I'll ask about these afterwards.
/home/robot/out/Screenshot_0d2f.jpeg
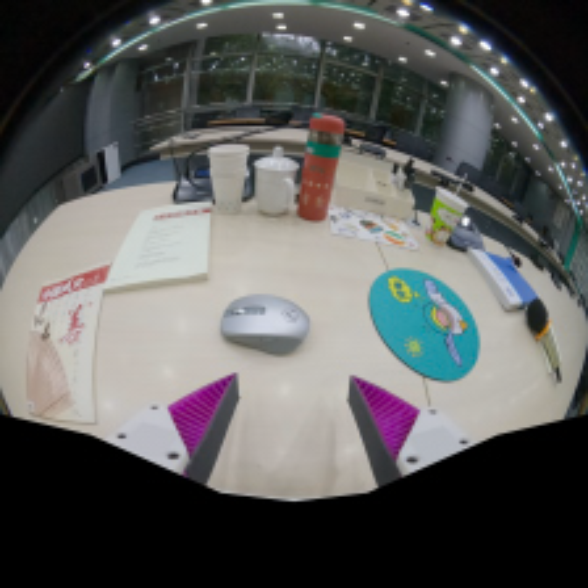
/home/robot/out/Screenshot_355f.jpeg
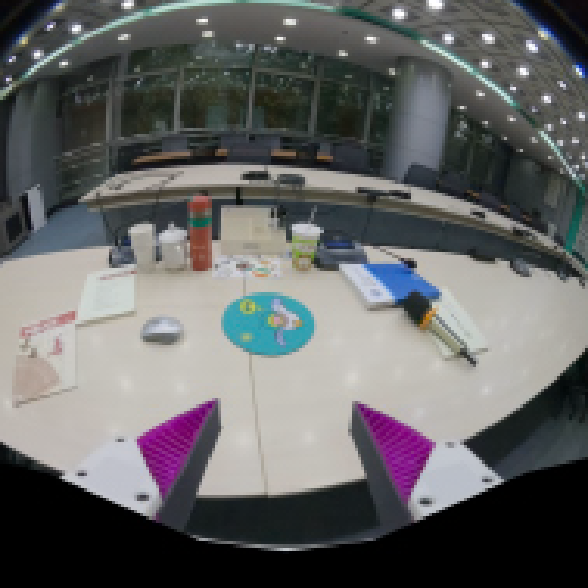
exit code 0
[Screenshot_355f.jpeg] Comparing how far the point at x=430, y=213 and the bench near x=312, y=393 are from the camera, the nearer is the bench near x=312, y=393.
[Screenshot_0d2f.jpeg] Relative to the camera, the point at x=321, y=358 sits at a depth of 0.251 m.
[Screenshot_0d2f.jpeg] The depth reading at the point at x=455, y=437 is 0.065 m.
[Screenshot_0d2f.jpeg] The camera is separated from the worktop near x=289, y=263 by 0.360 m.
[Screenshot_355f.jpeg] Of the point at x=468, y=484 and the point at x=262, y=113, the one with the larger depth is the point at x=262, y=113.
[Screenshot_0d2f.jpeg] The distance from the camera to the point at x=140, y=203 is 0.478 m.
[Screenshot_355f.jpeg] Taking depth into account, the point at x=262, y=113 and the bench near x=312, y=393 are 5.533 m apart.
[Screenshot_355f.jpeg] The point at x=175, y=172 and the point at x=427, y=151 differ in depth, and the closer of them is the point at x=175, y=172.
